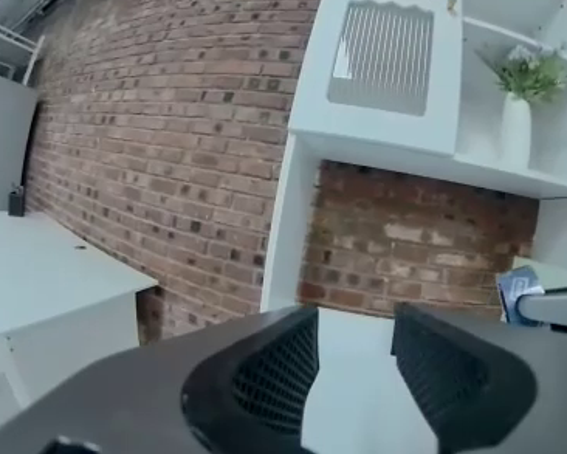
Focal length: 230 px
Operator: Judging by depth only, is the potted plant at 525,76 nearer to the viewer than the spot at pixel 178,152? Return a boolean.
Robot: True
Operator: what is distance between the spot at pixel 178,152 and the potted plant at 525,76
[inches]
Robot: My estimate is 43.9 in.
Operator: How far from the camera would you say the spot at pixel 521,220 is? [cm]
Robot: Looks like 52.1 cm.
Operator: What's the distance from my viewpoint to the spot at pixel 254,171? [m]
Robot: That's 0.796 m.
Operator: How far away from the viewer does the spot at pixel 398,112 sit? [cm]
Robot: That's 33.7 cm.
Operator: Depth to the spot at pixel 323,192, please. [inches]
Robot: Looks like 28.5 in.
